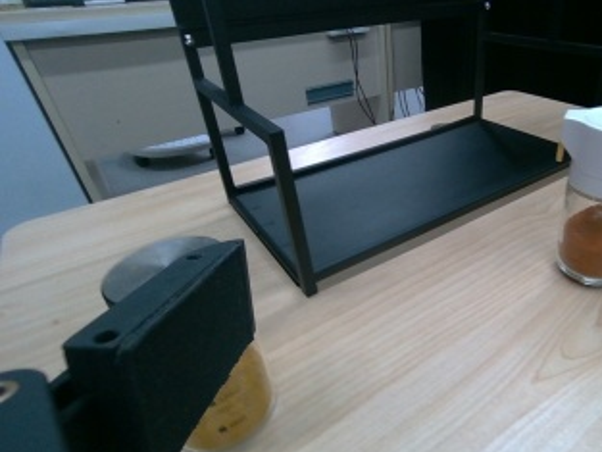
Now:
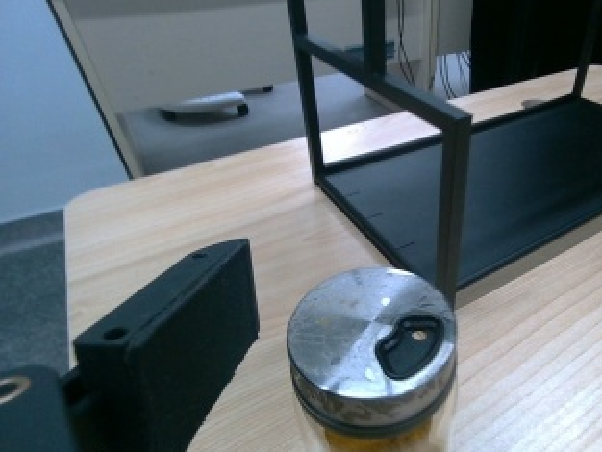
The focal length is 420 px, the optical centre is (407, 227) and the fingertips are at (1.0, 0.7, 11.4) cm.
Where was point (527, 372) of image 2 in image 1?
[365, 332]
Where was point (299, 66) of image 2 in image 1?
[202, 106]
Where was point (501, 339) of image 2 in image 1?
[350, 310]
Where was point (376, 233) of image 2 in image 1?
[267, 237]
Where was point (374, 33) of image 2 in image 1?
[229, 76]
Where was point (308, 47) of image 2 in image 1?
[204, 90]
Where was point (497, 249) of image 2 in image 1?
[362, 242]
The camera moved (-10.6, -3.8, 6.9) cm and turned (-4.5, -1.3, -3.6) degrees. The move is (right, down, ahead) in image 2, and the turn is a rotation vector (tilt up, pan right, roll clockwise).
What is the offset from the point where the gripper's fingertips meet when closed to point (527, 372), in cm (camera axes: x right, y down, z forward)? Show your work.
Match in image 1: (365, 332)
Lens distortion: small
Corrected for the turn = (365, 332) rotated by (4.5, 1.3, 3.6) degrees = (370, 295)
Shift in x = 370 - 527 = -157 px
Pixels from centre = 370 - 407 = -37 px
Depth = (focal length * move right - pixels from centre * move ahead) / shift = (420 * (-10.6) - (-37) * 6.9) / (-157) = (-4452 - (-255.3)) / (-157) = -4196.7 / (-157) = 26.7 cm
Right of the camera = (x - centre x) * depth / focal length = (527 - 407) * 26.7 / 420 = 7.6 cm
Down from the camera = (y - centre y) * depth / focal length = (372 - 227) * 26.7 / 420 = 9.2 cm
From the fingertips = (right, down, depth) - fingertips = (7.6, 9.2, 26.7) - (1.0, 0.7, 11.4) = (6.6, 8.5, 15.3) cm
If I closed now, would that point be between the fingertips? no
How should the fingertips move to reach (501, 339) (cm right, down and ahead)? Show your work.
Match in image 1: (350, 310)
Lens distortion: small
Corrected for the turn = (350, 310) rotated by (4.5, 1.3, 3.6) degrees = (356, 273)
Shift in x = 356 - 501 = -145 px
Pixels from centre = 356 - 407 = -51 px
Depth = (focal length * move right - pixels from centre * move ahead) / shift = (420 * (-10.6) - (-51) * 6.9) / (-145) = (-4452 - (-351.9)) / (-145) = -4100.1 / (-145) = 28.3 cm
Right of the camera = (x - centre x) * depth / focal length = (501 - 407) * 28.3 / 420 = 6.3 cm
Down from the camera = (y - centre y) * depth / focal length = (339 - 227) * 28.3 / 420 = 7.5 cm
From the fingertips = (right, down, depth) - fingertips = (6.3, 7.5, 28.3) - (1.0, 0.7, 11.4) = (5.3, 6.8, 16.9) cm
If I closed now, would that point be between the fingertips? no
